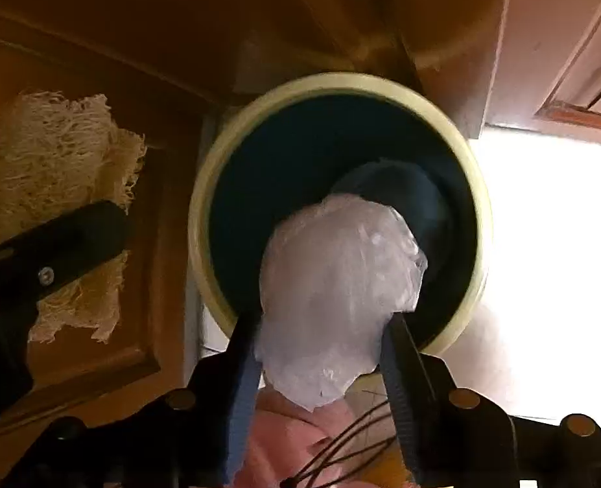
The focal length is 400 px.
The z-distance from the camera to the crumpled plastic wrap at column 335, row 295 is 11.0 centimetres.
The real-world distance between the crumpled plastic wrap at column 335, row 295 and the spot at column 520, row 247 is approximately 45.3 centimetres.
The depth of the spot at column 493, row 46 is 17.0 centimetres.
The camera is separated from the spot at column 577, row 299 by 44.4 centimetres.
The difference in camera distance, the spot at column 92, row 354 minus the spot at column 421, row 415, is 36.2 centimetres.
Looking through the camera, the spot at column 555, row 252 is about 45.3 centimetres away.
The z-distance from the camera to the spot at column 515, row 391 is 47.7 centimetres.
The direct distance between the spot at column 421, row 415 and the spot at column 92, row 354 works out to 47.0 centimetres.
